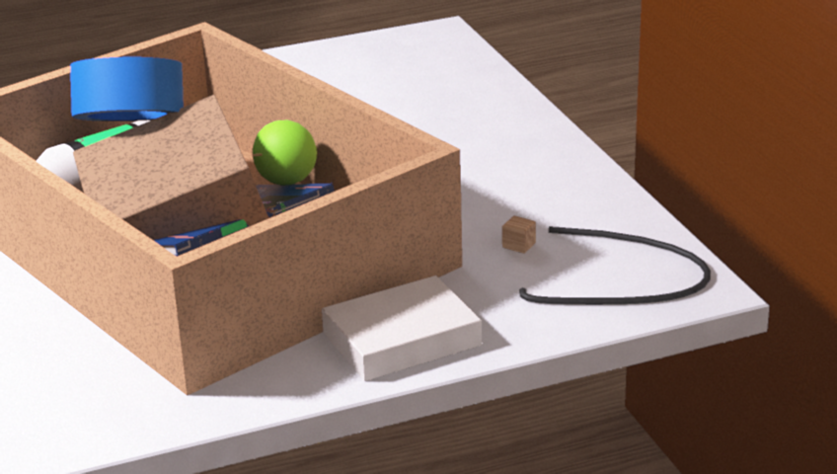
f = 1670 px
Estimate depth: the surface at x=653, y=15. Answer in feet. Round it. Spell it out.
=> seven feet
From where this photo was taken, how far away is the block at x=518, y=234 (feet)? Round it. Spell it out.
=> five feet
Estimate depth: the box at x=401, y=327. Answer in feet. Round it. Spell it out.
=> five feet
